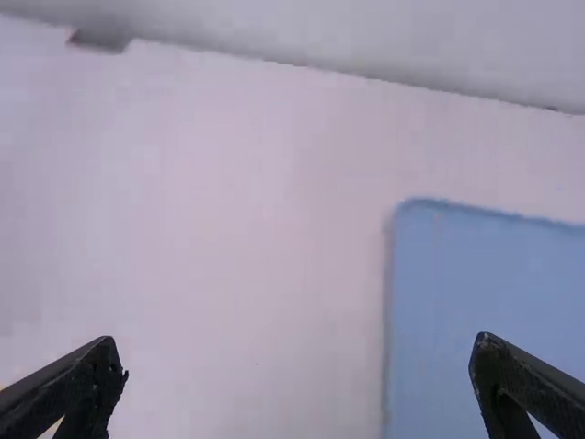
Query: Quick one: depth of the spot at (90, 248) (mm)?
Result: 306
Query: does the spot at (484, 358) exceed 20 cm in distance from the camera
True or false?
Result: false
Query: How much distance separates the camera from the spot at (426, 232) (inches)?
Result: 13.7
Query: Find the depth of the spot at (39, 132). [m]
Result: 0.356
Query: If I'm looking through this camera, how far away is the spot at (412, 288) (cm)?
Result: 31.9
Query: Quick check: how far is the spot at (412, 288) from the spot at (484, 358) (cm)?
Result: 24.0
